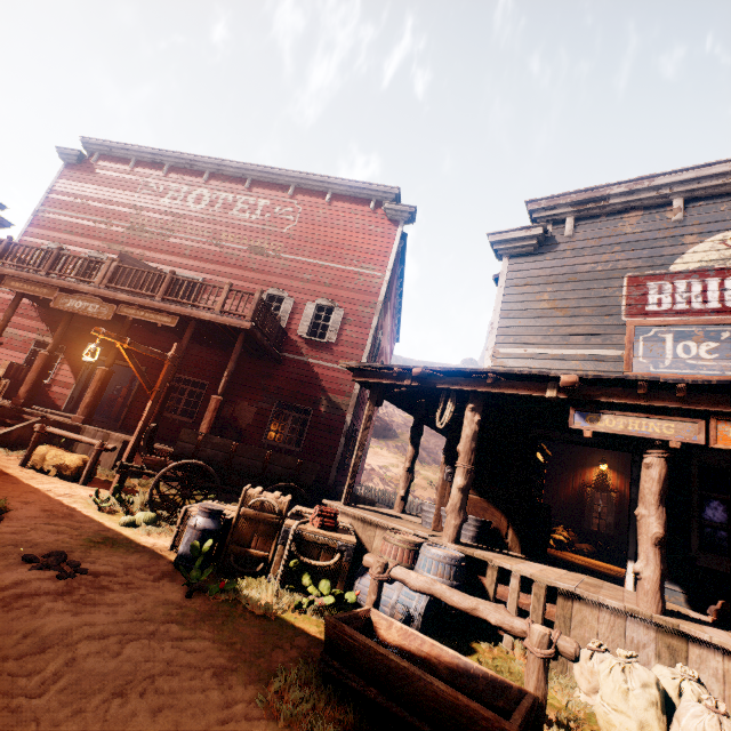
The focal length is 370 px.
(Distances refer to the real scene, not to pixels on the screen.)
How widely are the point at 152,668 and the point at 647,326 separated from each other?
6639mm

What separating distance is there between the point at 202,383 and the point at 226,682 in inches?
472

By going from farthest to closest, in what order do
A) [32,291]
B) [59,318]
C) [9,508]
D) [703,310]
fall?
[59,318] → [32,291] → [703,310] → [9,508]

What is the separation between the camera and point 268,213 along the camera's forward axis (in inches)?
607

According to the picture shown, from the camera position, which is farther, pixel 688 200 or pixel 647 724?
pixel 688 200

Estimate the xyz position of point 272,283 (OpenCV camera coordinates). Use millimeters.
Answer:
(-3659, -3210, 14367)

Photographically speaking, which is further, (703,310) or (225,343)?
(225,343)

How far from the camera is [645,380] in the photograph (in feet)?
15.8

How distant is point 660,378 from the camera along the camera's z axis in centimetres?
482

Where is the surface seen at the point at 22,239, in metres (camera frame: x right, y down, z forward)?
(-14.80, -5.44, 15.76)

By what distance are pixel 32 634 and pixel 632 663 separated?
521 cm

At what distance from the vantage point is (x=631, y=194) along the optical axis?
308 inches

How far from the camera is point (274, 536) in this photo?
499cm

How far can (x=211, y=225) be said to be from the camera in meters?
15.4

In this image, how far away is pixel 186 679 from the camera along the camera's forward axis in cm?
261

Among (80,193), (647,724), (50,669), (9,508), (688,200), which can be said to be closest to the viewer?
(50,669)

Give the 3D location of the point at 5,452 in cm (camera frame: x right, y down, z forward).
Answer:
(-830, 201, 841)

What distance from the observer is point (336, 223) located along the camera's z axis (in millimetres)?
15031

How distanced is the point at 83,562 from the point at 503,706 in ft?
14.4

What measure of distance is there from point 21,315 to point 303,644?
58.6 ft

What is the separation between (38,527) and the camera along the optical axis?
4699 mm

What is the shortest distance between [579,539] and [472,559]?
955 centimetres
